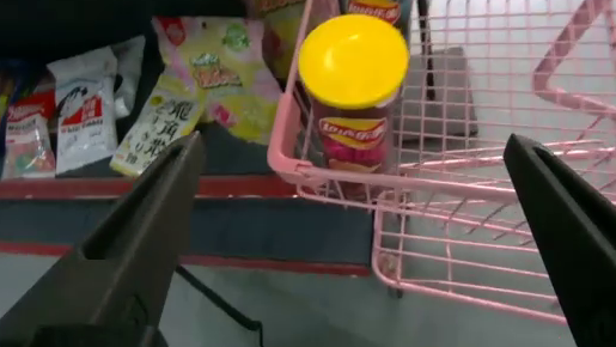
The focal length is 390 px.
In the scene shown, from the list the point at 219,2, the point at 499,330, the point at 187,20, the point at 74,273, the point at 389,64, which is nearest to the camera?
the point at 74,273

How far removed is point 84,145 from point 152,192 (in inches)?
27.63

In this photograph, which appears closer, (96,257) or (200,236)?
(96,257)

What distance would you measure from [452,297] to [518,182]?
763 millimetres

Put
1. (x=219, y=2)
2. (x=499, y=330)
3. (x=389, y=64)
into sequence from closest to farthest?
1. (x=389, y=64)
2. (x=219, y=2)
3. (x=499, y=330)

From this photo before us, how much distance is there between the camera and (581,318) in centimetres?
8.4

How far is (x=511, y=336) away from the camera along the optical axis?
839 millimetres

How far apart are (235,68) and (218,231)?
610mm

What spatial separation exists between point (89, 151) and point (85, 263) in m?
0.711

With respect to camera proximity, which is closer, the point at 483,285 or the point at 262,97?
the point at 262,97

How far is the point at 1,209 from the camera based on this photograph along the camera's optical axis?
1.299 meters

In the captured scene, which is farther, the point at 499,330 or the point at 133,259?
the point at 499,330

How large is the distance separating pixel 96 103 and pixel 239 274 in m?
0.589

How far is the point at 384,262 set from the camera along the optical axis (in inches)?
34.94

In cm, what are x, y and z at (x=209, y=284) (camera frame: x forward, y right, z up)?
(111.2, -27.2, -30.6)

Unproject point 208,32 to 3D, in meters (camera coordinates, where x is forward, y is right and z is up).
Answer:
(0.480, -0.122, 0.174)

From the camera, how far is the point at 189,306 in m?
1.068

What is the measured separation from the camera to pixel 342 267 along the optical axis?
2.922 ft

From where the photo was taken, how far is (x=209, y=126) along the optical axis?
65.8 cm

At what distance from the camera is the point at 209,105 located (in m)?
0.568

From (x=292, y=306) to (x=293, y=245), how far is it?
189mm

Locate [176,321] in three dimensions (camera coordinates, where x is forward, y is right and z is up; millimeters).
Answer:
(1068, -349, -392)

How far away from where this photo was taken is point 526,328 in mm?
835
